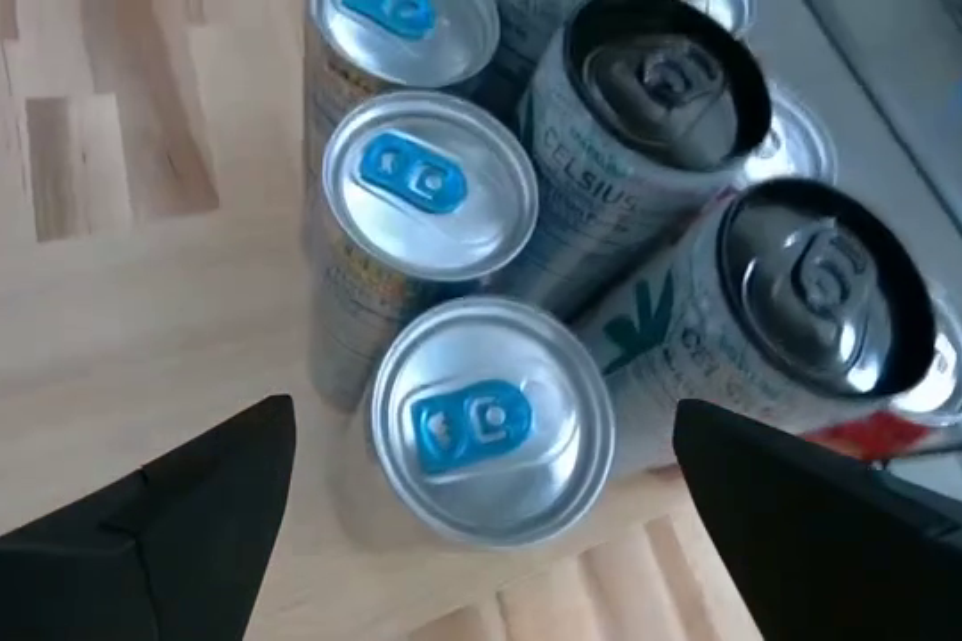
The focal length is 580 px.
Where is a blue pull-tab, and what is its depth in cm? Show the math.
Pixel: (472, 424)
Edge pixels: (418, 441), (529, 407)
Apparent size = √((529 − 418)² + (441 − 407)²) = 116 px
Actual size ≈ 2.5 cm
Depth = focal length × actual size ÷ apparent size = 580 × 2.5 ÷ 116 = 12.5 cm
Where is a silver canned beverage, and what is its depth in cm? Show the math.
Pixel: (645, 100)
Edge pixels: (529, 90), (686, 222)
Apparent size = √((686 − 529)² + (222 − 90)²) = 205 px
Actual size ≈ 5.0 cm
Depth = focal length × actual size ÷ apparent size = 580 × 5.0 ÷ 205 = 14.1 cm
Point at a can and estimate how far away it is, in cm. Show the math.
Pixel: (476, 460)
Edge pixels: (476, 296), (476, 545)
Apparent size = 545 − 296 = 249 px
Actual size ≈ 5.1 cm
Depth = focal length × actual size ÷ apparent size = 580 × 5.1 ÷ 249 = 11.9 cm
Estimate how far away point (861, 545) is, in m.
0.066
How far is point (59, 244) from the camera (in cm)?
24.2
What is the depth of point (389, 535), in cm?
23.3
